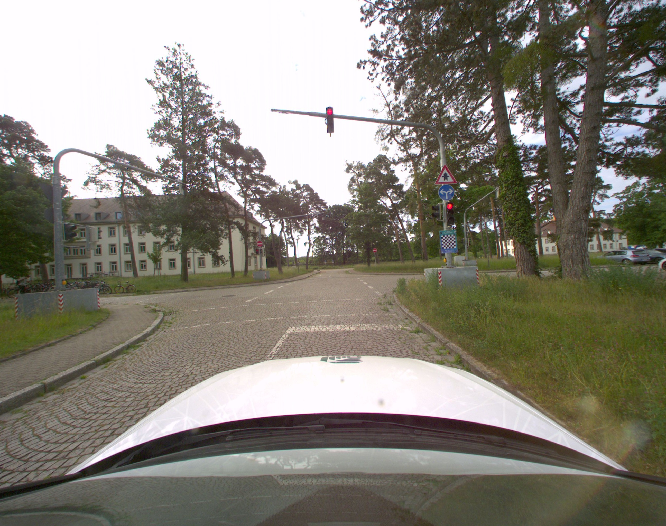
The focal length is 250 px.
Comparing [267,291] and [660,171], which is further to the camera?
[267,291]

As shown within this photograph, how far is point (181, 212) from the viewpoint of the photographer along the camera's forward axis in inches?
890

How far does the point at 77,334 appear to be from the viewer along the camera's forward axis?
6.45 m

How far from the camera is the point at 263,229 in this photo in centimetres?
6486

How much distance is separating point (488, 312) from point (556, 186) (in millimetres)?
7875

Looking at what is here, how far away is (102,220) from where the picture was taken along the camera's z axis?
50.5 m

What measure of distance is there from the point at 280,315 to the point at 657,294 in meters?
8.95

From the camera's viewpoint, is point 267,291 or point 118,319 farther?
point 267,291

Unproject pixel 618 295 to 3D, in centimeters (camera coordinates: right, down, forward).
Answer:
(609, 73, 541)

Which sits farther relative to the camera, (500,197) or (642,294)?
(500,197)

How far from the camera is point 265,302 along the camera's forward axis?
10774mm

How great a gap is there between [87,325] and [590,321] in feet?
39.9

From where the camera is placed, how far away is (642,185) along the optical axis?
185 feet

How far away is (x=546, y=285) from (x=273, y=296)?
1100 cm

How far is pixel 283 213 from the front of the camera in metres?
29.6

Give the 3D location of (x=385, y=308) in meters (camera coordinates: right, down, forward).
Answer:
(1.55, 1.49, 8.08)

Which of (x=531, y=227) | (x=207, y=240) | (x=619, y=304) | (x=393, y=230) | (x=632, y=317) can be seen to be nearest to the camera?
(x=632, y=317)

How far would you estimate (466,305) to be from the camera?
5.42 m

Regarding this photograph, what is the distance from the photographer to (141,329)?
22.7ft

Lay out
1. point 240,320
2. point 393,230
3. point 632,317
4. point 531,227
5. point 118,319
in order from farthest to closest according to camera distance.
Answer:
point 393,230
point 531,227
point 118,319
point 240,320
point 632,317

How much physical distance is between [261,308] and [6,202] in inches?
1026

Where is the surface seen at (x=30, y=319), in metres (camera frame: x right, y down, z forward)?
(-8.75, 1.64, 7.10)

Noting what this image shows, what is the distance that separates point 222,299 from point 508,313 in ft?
41.2
